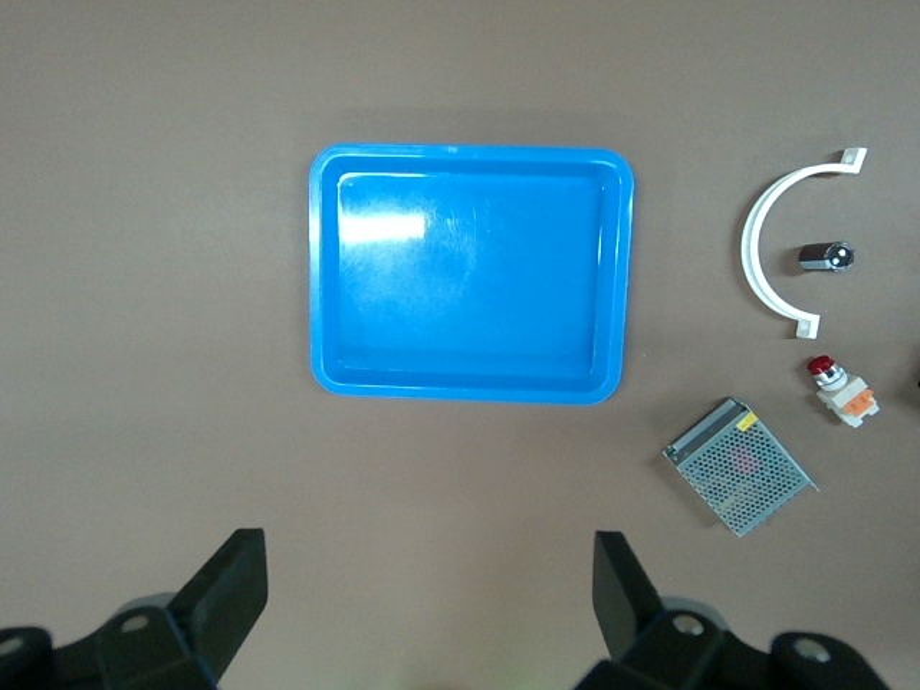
Query: If the capacitor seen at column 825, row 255 were pushed a little toward the left edge of the frame, would it get farther from the centre?
Result: no
Query: Taking max over x of the image's centre point and the white curved bracket, which would be picked, the object or the centre?
Result: the object
Query: Is the capacitor more or less of a hazard to an arm working on the left side of the view than to one on the right?
Result: less
